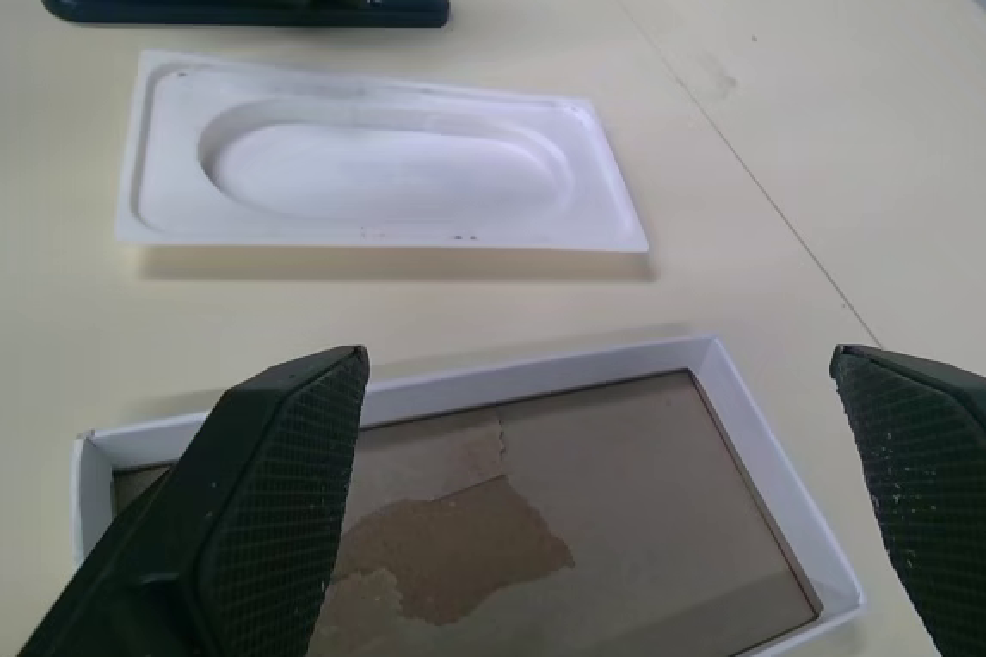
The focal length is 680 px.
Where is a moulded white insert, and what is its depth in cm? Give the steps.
Pixel: (262, 155)
Edge pixels: (127, 147), (610, 155)
Size in pixels = sqrt((610 - 127)^2 + (155 - 147)^2) = 483 px
Physical size: about 18.6 cm
Depth = focal length * physical size / size in pixels = 680 * 18.6 / 483 = 26.2 cm
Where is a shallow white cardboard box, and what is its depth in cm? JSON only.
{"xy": [155, 442], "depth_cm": 16.7}
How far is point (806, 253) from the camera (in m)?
0.310
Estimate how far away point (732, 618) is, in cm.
19.2
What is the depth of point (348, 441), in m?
0.094
